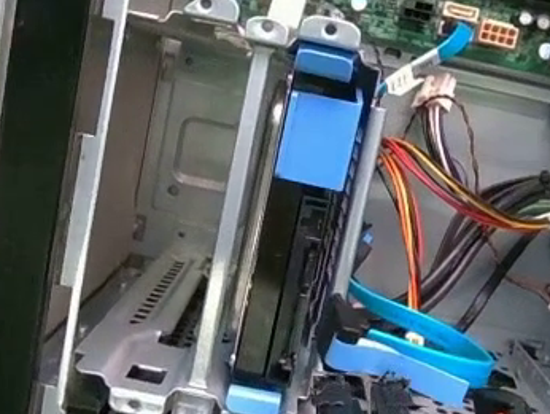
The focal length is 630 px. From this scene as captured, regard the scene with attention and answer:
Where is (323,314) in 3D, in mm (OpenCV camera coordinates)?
(14, 30, 175)

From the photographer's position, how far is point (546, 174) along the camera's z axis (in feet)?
0.926

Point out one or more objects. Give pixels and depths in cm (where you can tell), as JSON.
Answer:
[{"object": "blue flat cable", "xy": [414, 351]}, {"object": "disk", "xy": [315, 132], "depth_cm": 18.8}]

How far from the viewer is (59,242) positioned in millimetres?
184

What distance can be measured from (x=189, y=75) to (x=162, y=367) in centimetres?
17.4

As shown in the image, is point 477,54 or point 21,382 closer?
point 21,382

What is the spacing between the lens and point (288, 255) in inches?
7.88

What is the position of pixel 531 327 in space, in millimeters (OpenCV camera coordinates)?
(150, 70, 361)

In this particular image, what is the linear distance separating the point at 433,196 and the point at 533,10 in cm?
11.0

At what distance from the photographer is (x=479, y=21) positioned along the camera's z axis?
312mm

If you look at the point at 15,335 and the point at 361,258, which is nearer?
the point at 15,335

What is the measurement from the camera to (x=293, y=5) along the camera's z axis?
26.7 centimetres

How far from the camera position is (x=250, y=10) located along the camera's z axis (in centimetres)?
32.0

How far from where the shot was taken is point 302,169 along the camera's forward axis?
190mm

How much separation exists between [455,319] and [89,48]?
0.862 feet

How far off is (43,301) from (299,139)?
0.088 meters

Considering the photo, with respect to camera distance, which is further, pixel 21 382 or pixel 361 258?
pixel 361 258

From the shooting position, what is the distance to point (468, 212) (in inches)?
11.04
